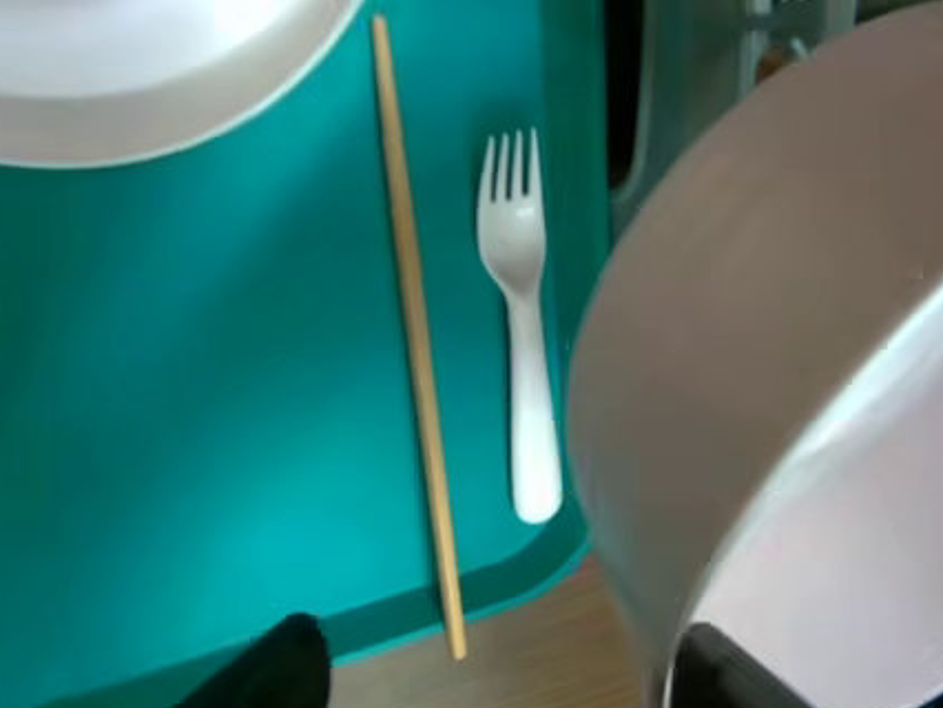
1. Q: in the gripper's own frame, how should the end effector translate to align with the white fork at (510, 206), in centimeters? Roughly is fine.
0 cm right, then 2 cm up
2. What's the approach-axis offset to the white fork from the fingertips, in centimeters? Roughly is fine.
18 cm
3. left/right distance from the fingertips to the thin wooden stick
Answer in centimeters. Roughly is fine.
3 cm left
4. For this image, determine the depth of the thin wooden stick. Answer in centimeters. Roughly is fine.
23 cm
